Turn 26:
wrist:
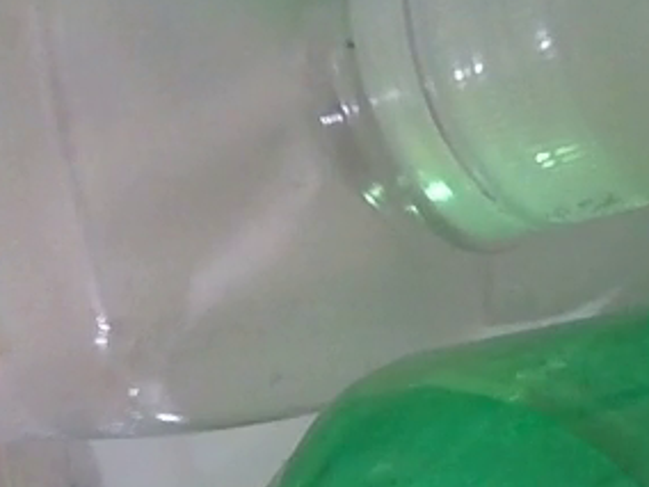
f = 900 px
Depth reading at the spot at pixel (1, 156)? About 80mm
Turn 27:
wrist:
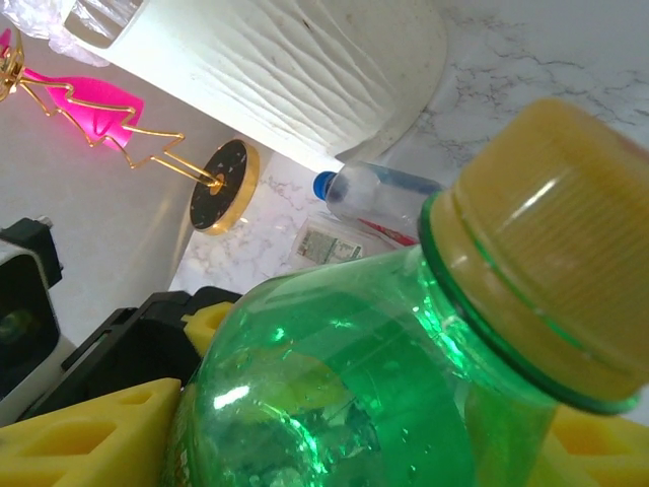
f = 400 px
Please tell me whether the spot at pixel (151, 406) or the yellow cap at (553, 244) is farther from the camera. The spot at pixel (151, 406)
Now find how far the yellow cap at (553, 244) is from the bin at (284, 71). About 295mm
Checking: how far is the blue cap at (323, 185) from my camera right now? About 395mm
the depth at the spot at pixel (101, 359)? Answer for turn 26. About 76mm
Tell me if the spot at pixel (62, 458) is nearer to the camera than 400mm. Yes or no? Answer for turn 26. Yes
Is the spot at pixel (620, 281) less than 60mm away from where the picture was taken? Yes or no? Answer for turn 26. No
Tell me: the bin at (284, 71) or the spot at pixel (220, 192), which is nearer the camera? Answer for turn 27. The bin at (284, 71)
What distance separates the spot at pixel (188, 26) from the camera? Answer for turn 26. About 77mm
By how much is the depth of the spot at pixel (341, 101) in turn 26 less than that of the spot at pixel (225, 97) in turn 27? 254mm
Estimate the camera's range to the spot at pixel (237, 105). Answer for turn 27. About 337mm
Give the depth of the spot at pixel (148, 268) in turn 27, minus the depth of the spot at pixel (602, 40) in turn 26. 631mm
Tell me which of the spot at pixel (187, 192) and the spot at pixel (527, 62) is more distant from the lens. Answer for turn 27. The spot at pixel (187, 192)
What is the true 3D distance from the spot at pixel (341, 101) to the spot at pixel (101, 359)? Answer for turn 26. About 29mm
